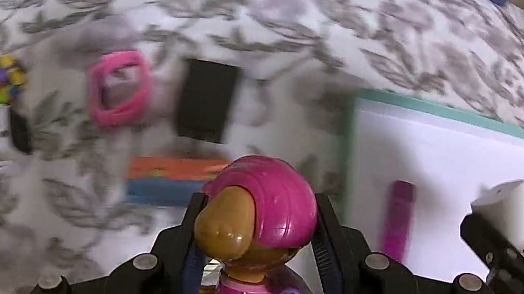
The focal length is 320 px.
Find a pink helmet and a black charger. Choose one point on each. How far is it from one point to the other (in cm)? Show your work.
Pink helmet: at (258, 220), depth ≈ 9.0 cm
Black charger: at (206, 100), depth ≈ 21.8 cm
Gap in the image plane ≈ 5.5 cm
Depth gap = 21.8 - 9.0 = 12.8 cm
Total distance = √(gap in the image plane² + depth gap²) = √(5.5² + 12.8²) = 13.9 cm
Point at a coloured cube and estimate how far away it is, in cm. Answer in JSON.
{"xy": [3, 77], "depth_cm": 19.8}
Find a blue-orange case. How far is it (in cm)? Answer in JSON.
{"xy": [170, 179], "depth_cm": 18.7}
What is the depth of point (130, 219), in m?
0.202
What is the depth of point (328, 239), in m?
0.090
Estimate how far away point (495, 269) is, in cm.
11.3
